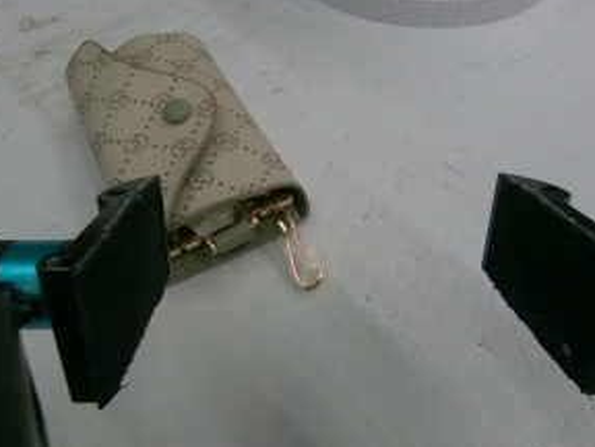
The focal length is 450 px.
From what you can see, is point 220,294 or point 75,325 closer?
point 75,325

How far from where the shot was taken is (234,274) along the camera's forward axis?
0.507ft

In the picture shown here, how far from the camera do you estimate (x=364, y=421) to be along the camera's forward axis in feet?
0.417

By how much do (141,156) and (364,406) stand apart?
104 millimetres

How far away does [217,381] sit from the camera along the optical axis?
0.437ft

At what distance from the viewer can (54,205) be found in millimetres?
169

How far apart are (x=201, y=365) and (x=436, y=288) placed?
80 mm

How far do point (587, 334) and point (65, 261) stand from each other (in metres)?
0.090

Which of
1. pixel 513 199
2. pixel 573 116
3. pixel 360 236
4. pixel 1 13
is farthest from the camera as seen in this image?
pixel 1 13

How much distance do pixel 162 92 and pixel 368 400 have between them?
123 millimetres

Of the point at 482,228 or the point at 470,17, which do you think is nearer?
the point at 482,228

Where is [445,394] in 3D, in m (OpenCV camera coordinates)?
(0.043, 0.050, 0.132)

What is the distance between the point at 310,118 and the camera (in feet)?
0.652

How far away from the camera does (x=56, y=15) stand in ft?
0.811

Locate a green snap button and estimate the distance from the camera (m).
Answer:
[176,110], 0.151 m

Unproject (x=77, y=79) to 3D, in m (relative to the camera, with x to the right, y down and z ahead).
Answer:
(-0.087, -0.056, 0.175)

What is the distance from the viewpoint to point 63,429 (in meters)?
0.125

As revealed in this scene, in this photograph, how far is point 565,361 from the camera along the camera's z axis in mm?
86
